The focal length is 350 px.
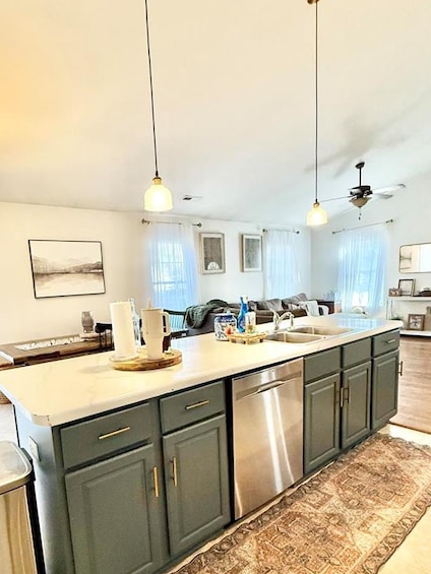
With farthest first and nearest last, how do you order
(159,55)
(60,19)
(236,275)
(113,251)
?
(236,275), (113,251), (159,55), (60,19)

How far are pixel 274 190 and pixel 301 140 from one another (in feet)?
4.61

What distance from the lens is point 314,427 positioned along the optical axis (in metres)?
2.16

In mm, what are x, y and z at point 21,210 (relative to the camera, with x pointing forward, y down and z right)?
(4345, -943, -2483)

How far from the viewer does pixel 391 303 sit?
7516 millimetres

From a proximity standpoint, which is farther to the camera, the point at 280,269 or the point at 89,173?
the point at 280,269

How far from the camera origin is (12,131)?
3.10m

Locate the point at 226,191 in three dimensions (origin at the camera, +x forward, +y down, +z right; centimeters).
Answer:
(565, -141, 12)

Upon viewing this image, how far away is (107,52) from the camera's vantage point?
8.67 ft

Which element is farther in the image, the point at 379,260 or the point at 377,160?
the point at 379,260

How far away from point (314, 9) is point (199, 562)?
11.8 feet

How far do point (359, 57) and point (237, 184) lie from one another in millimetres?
2273

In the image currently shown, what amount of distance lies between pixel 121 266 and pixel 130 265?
0.54 ft

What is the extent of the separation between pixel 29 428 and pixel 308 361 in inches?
61.0

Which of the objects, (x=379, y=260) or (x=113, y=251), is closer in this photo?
(x=113, y=251)

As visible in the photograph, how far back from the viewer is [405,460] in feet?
8.03

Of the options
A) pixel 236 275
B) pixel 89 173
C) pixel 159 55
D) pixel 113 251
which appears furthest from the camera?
pixel 236 275

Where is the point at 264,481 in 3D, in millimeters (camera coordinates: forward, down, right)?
(1854, 1102, 274)

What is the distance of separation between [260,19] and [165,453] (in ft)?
9.75

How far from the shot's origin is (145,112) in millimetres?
3400

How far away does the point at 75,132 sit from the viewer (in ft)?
11.1

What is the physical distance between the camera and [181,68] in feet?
9.91

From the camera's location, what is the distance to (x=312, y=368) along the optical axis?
6.98 ft
